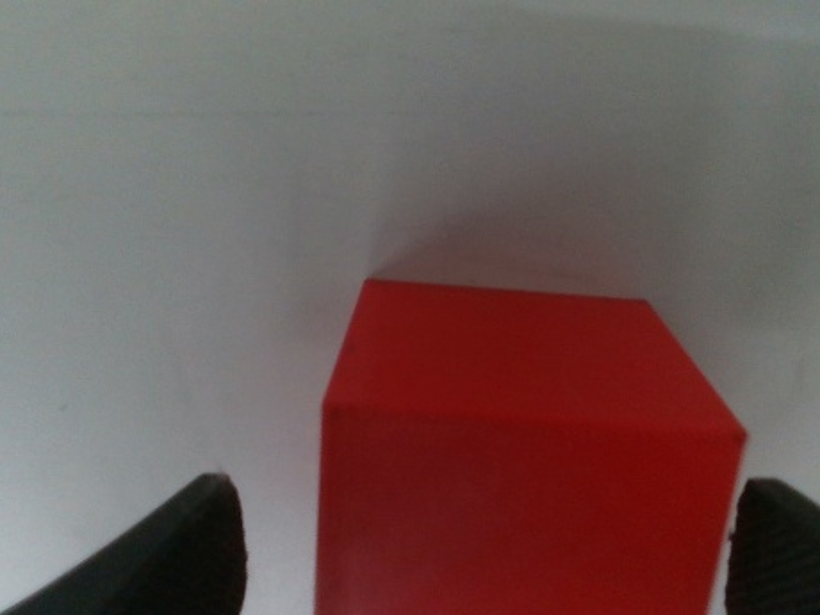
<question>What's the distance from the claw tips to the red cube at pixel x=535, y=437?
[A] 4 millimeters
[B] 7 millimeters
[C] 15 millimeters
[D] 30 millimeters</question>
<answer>D</answer>
